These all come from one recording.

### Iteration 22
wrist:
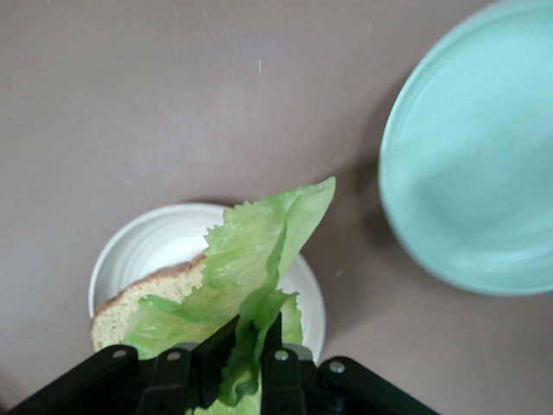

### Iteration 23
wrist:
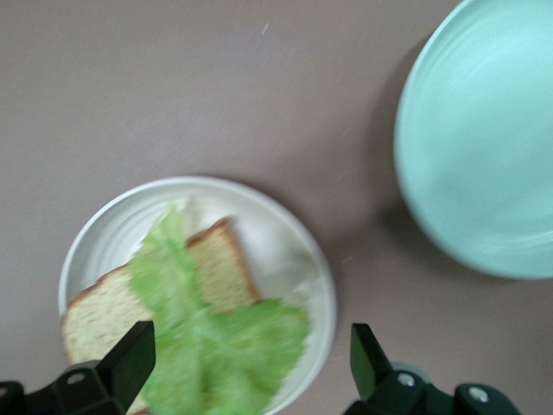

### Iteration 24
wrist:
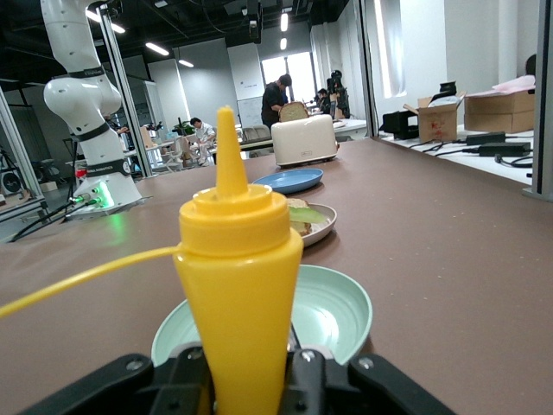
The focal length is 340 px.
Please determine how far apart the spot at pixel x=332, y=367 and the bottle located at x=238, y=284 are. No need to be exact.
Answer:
About 55 mm.
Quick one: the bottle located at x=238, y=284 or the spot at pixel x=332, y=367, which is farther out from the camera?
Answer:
The spot at pixel x=332, y=367.
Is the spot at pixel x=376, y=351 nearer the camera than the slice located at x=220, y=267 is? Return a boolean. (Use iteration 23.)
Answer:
True
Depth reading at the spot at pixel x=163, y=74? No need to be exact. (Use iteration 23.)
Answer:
About 241 mm.
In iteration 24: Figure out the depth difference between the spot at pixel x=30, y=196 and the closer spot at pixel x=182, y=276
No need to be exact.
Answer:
About 1729 mm.
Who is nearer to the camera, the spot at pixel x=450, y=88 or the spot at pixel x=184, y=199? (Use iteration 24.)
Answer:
The spot at pixel x=184, y=199.
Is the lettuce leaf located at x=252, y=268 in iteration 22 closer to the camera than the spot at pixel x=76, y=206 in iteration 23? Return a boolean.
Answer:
True
